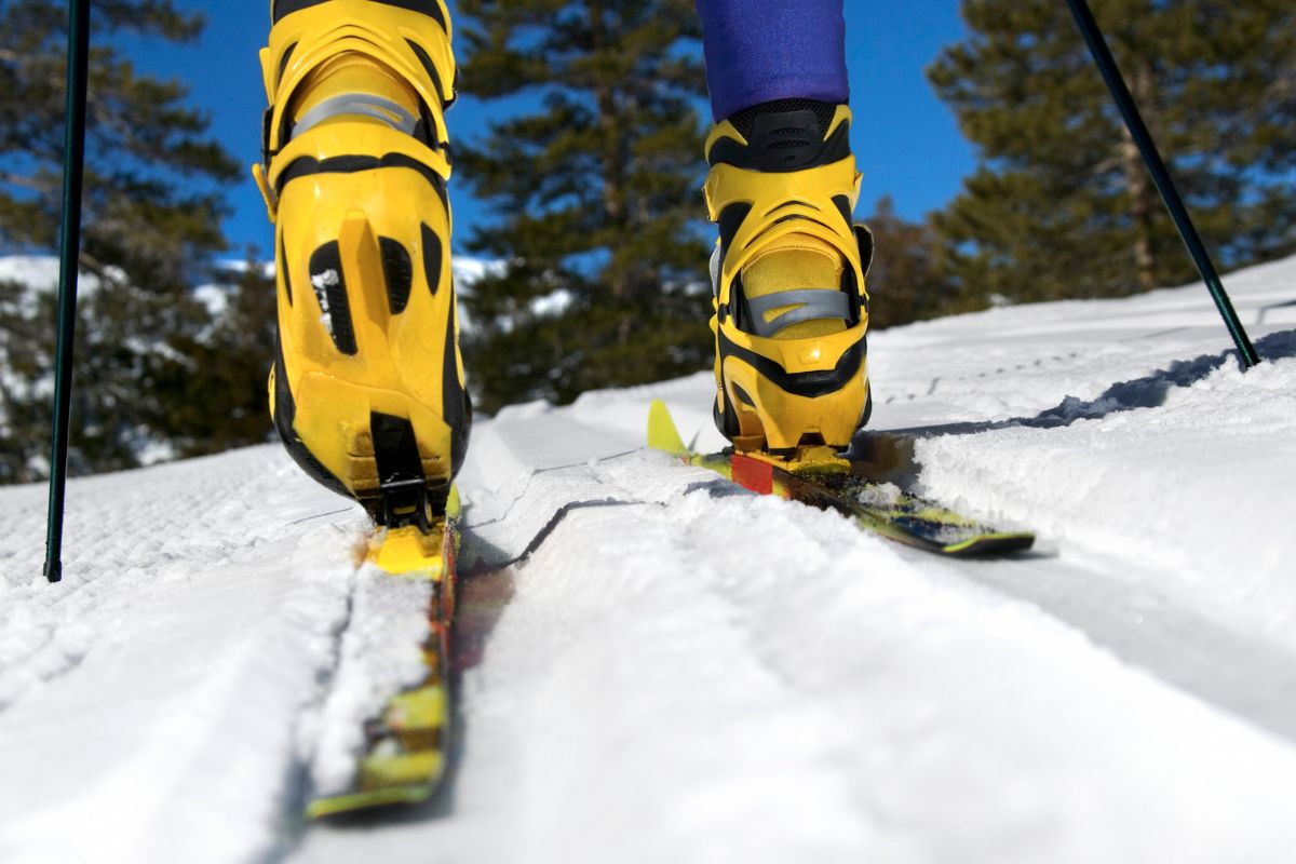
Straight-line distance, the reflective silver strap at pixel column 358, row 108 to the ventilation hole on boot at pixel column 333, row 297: 0.108 m.
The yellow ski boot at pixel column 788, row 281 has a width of 0.110 m.
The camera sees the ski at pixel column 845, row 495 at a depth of 0.665 m.
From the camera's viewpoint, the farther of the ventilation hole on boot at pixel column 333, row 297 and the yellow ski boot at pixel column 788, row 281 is the yellow ski boot.
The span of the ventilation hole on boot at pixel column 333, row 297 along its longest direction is 0.057 m.
